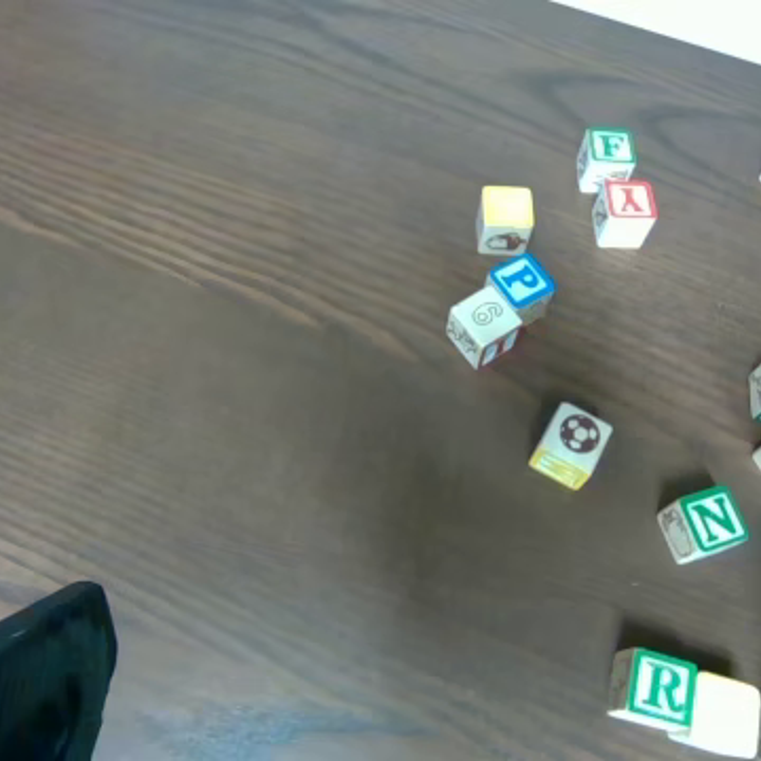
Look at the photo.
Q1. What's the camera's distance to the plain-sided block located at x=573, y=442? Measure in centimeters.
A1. 35.4 centimeters.

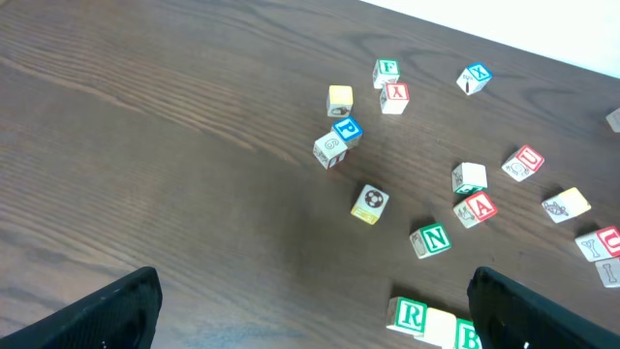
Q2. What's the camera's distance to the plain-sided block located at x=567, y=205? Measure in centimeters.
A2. 37.7 centimeters.

